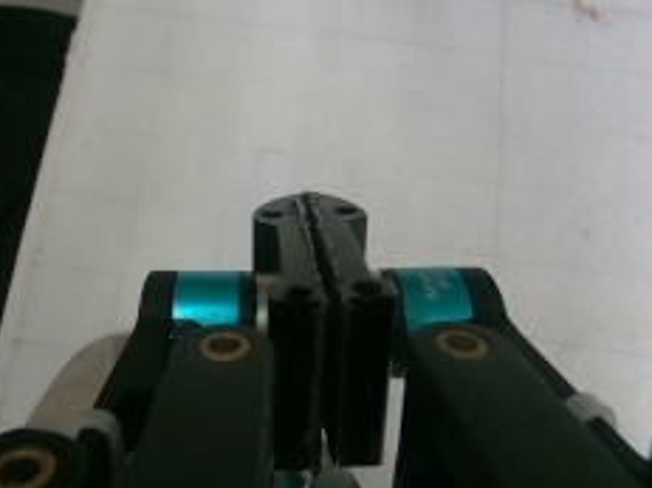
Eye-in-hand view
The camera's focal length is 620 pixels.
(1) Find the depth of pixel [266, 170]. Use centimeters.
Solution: About 16.3 centimeters from the camera.
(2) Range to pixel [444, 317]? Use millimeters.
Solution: Roughly 79 millimeters.
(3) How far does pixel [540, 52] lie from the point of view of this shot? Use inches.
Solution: About 7.1 inches from the camera.
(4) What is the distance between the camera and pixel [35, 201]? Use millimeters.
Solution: That's 154 millimeters.
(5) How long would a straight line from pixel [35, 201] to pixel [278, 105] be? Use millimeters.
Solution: Roughly 71 millimeters.
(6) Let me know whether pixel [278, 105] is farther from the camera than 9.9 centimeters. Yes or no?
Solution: Yes
